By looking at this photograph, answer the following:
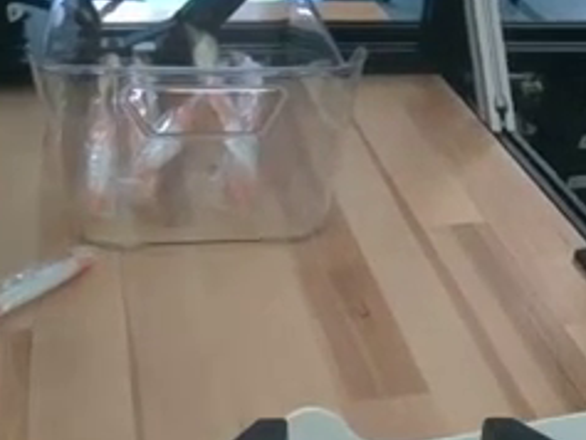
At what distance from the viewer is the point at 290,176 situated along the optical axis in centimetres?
44.3

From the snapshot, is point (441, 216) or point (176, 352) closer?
point (176, 352)

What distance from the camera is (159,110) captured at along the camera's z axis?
0.411m

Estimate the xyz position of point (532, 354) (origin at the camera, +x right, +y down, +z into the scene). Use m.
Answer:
(0.119, 0.067, 0.388)

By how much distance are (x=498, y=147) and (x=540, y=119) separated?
0.171 metres

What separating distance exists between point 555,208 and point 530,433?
44.0cm

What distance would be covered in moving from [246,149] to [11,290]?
140mm

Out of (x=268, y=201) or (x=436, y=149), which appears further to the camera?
(x=436, y=149)

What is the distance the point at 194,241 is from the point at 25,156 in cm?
14.7

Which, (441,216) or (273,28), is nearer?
(441,216)

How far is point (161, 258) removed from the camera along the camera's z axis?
44.2cm

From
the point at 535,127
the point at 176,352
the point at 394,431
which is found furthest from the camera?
the point at 535,127

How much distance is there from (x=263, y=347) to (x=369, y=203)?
0.152 metres

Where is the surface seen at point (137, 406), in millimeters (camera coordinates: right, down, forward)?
(-68, 81, 344)

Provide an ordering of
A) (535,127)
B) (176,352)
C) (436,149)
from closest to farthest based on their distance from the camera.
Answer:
(176,352), (436,149), (535,127)

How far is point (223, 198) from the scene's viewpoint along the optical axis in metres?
0.443

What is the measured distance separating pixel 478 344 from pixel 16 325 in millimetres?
226

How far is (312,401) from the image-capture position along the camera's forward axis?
353 millimetres

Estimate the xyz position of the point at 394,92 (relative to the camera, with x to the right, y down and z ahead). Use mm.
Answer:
(82, -100, 655)

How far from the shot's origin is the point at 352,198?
0.507 metres

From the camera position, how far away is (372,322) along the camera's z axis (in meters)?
0.403

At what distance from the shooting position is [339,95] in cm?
42.3

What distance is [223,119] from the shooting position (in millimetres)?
416
